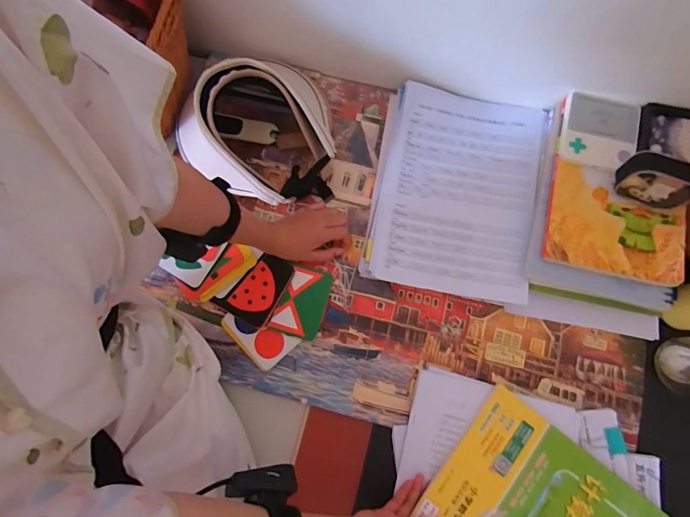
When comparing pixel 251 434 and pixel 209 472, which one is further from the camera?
pixel 251 434

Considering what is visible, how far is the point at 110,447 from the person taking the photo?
0.35 metres

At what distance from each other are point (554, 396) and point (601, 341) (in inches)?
4.08

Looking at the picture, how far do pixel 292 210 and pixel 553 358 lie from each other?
0.42 metres

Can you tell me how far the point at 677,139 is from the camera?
50.8 centimetres

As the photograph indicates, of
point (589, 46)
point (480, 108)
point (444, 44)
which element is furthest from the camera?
point (480, 108)

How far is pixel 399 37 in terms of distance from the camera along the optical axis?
0.52 meters

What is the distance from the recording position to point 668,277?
47.2 cm

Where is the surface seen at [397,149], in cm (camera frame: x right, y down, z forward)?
(7.7, -16.1, 56.1)

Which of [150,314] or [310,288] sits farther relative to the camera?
[310,288]

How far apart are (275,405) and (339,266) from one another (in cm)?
20.9

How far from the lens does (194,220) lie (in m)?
0.39

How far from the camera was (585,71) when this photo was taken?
1.604 ft

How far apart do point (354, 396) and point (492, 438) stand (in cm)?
18.3

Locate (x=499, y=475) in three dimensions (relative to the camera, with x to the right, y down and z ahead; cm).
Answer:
(19.2, 26.9, 47.5)

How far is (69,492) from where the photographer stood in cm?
24.2

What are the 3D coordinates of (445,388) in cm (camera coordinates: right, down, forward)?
(13.3, 17.2, 50.7)

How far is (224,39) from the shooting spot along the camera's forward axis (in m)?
0.57

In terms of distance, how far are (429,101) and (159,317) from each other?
0.47 m

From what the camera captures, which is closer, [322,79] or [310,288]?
[310,288]

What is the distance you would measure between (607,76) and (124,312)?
2.095ft

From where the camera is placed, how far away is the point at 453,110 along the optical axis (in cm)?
57.3

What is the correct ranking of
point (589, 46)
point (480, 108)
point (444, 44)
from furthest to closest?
point (480, 108)
point (444, 44)
point (589, 46)
